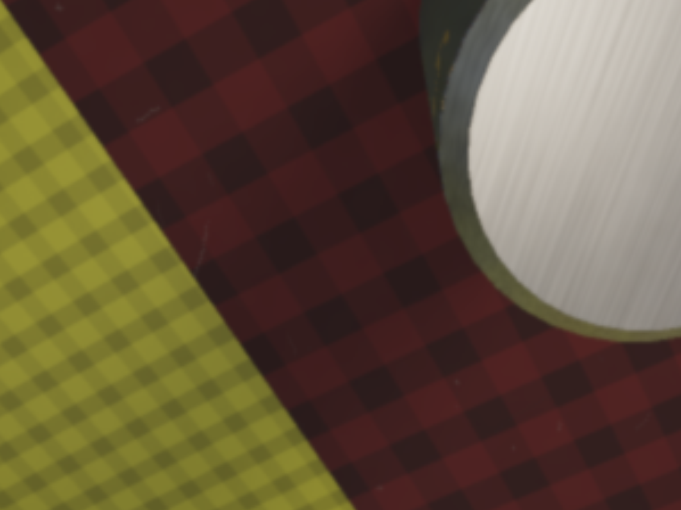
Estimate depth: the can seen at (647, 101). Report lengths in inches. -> 5.0 inches.
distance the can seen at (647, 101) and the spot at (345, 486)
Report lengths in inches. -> 8.0 inches.
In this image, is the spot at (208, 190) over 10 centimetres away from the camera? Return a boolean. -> True
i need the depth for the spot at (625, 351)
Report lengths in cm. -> 27.6 centimetres.
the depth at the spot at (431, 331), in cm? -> 27.7 centimetres.
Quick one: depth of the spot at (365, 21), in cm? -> 24.5 centimetres.
